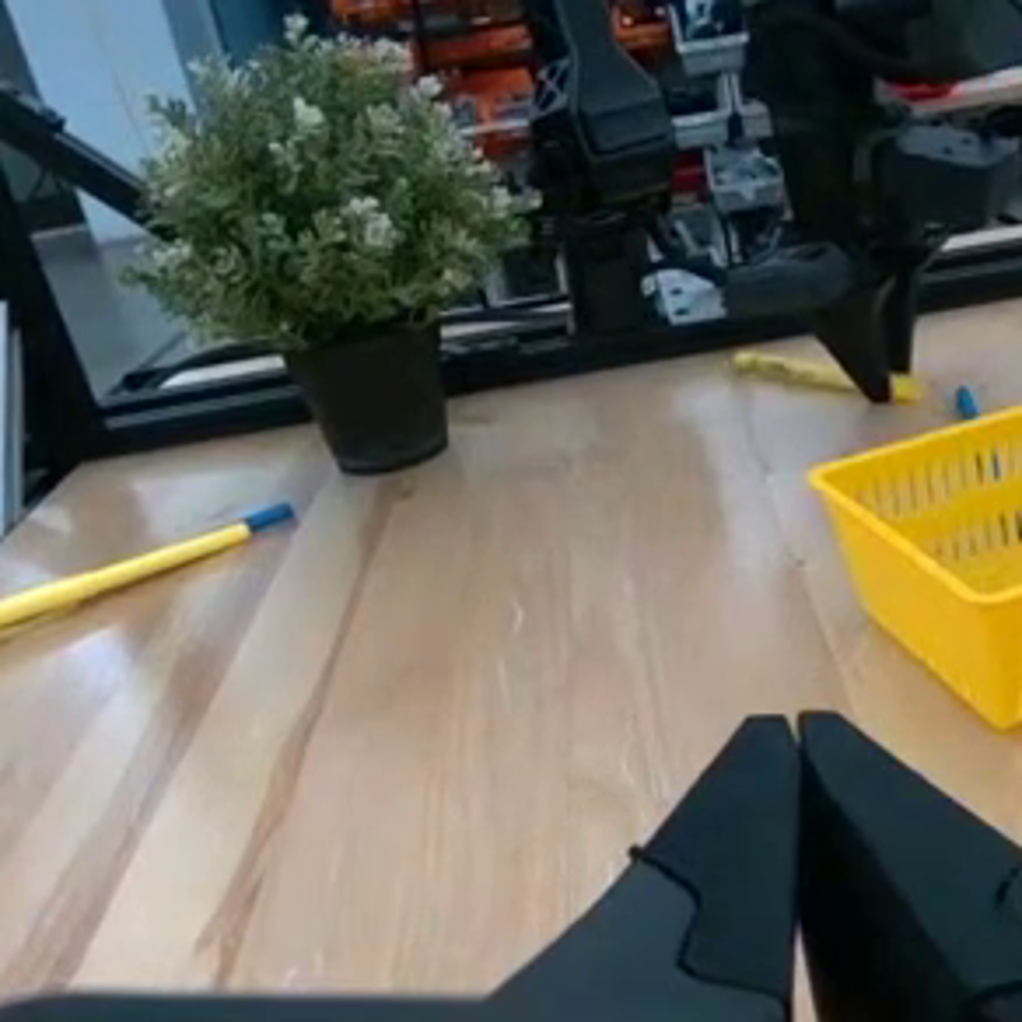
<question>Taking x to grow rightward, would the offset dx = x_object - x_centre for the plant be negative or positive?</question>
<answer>Negative.</answer>
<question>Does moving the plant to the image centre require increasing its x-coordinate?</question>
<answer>Yes.</answer>
